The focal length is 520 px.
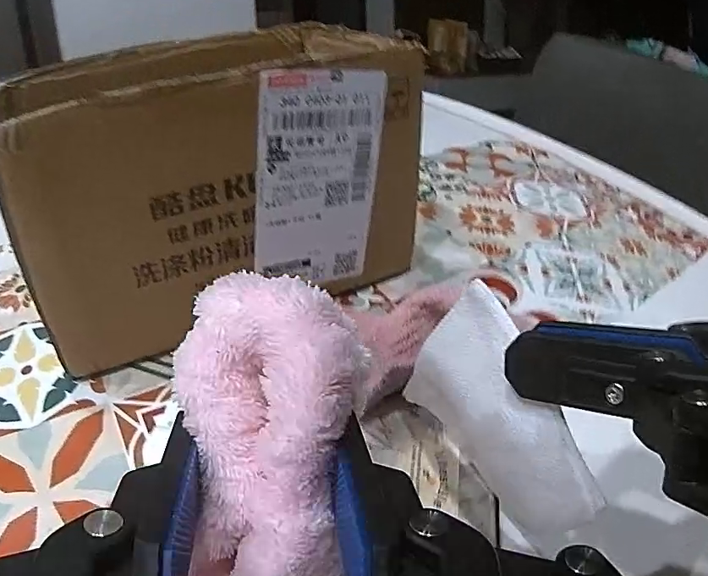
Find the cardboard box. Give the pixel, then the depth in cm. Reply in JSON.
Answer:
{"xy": [202, 193], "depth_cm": 23.7}

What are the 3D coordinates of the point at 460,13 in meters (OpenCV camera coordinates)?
(0.650, -1.514, 2.596)

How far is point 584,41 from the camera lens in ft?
2.001

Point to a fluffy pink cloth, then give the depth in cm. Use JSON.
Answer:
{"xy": [261, 439], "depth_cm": 9.8}

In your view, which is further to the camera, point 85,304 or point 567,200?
point 567,200

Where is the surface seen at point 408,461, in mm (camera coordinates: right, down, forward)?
(26, 77, 224)

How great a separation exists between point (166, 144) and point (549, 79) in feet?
1.992

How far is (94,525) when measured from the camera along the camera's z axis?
0.070 m

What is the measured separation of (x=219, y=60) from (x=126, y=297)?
0.196 meters

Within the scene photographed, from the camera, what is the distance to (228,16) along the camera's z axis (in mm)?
1333

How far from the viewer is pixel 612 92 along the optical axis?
577 mm

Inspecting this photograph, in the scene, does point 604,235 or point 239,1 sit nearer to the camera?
point 604,235

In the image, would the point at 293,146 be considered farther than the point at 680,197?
No

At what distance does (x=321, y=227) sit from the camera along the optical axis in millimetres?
287

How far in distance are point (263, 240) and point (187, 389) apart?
0.571 feet

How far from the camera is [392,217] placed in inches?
12.40

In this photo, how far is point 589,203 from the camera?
1.499ft

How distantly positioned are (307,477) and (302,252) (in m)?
0.202

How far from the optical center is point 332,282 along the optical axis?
314mm
